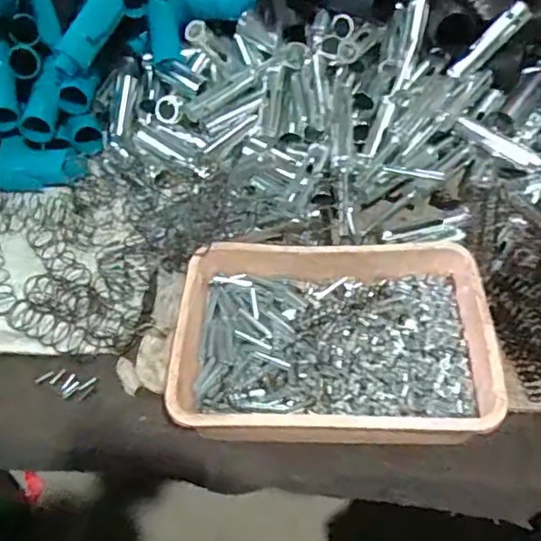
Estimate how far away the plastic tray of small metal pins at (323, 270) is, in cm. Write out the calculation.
Opposite edges: (168, 358), (502, 358)
Real span ≈ 22.3 cm
Span in the image = 502 - 168 = 334 px
Focal length ≈ 570 px
Depth = focal length * real span / span in the image = 570 * 22.3 / 334 = 38.1 cm
